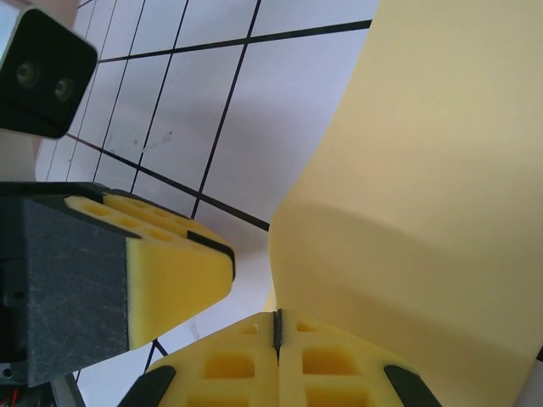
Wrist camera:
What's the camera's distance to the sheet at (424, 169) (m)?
0.117 metres

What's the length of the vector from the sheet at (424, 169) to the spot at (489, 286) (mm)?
43 millimetres

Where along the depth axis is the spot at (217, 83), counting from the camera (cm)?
22.0 centimetres

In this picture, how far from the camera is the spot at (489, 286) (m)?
0.099 metres

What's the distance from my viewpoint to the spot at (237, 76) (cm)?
20.6 centimetres

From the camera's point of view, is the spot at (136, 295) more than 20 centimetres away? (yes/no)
no

